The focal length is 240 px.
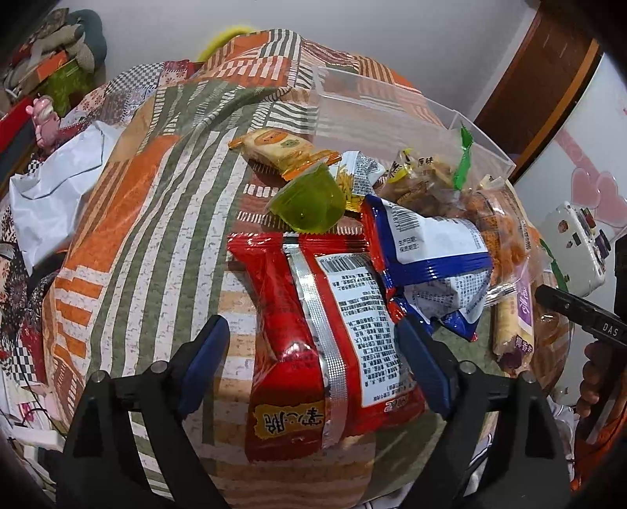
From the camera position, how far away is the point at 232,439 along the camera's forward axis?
0.086 m

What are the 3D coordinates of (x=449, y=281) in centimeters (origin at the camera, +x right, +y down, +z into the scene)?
(6.7, 1.4, 10.4)

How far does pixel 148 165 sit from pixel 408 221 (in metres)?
0.246

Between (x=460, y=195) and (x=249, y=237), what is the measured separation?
12.6cm

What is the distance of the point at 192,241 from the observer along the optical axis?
149 millimetres

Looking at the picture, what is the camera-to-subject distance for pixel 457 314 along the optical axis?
124 mm

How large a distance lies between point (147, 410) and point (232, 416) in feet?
0.196

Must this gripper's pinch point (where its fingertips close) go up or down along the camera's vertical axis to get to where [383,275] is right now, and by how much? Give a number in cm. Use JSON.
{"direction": "up", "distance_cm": 2.4}

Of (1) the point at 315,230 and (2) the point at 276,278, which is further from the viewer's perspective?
(1) the point at 315,230

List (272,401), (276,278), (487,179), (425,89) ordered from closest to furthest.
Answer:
(272,401), (276,278), (487,179), (425,89)

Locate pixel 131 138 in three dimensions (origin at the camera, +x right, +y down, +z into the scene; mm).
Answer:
(-273, -171, 250)

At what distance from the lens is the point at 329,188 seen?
0.152m

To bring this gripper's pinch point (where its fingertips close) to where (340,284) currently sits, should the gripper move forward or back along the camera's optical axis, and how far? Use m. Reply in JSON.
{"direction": "back", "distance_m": 0.019}

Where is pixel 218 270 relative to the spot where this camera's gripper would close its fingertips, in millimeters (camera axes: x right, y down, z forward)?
(-58, -24, 8)

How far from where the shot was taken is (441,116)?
1.007 ft

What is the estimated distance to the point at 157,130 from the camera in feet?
0.792

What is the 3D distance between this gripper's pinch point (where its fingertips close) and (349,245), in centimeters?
4.4

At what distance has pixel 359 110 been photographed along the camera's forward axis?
176 mm

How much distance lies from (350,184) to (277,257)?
9.3 centimetres

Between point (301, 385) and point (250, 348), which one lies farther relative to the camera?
point (250, 348)

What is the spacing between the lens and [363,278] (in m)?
0.115

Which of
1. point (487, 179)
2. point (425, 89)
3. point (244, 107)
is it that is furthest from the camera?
point (425, 89)

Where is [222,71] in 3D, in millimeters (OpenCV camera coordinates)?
(-198, -391, 382)

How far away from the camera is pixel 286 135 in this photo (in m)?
0.198

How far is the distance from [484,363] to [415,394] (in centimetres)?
7.5

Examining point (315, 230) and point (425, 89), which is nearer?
point (315, 230)
